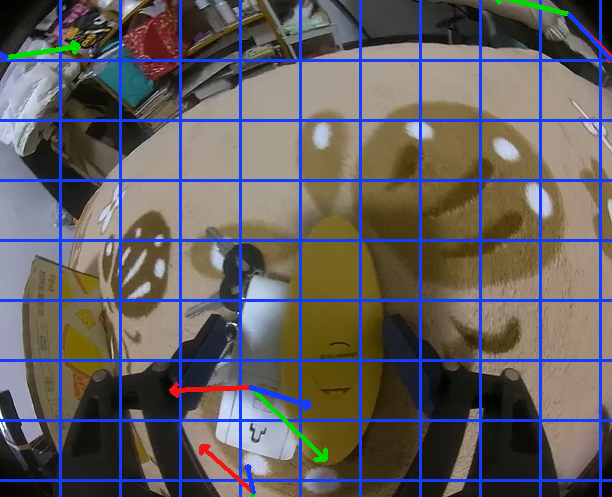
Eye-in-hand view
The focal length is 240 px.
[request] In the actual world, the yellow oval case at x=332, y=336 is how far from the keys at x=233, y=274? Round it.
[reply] Around 8 centimeters, point to point.
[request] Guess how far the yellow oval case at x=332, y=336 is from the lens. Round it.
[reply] Close to 11 centimeters.
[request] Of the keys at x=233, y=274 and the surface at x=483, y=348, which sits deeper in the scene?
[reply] I'd go with the keys at x=233, y=274.
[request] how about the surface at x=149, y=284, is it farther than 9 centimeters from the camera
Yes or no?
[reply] yes
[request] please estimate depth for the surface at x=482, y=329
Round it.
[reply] It's 10 centimeters away.
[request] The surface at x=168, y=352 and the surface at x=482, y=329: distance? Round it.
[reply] It's about 23 centimeters.
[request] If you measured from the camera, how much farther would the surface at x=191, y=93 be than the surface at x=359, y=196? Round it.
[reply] Something like 60 centimeters.
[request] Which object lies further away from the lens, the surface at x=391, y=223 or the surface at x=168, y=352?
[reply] The surface at x=168, y=352, it's more distant.
